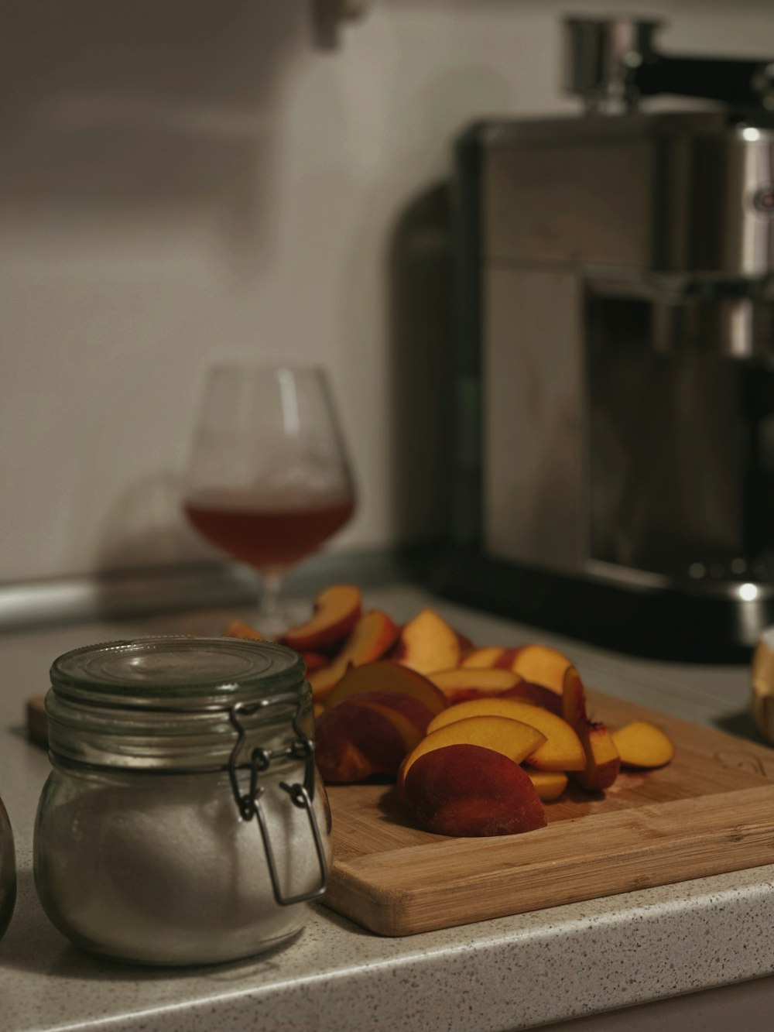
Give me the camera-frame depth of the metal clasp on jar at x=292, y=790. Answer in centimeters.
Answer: 84.8
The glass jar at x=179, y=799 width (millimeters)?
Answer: 100
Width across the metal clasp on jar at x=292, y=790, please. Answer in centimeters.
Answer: 2.9
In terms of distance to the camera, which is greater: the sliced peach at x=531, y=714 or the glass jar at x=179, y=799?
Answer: sliced peach
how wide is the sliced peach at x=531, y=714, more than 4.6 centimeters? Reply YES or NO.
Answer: NO.
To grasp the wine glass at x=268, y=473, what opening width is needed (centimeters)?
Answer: 9.6
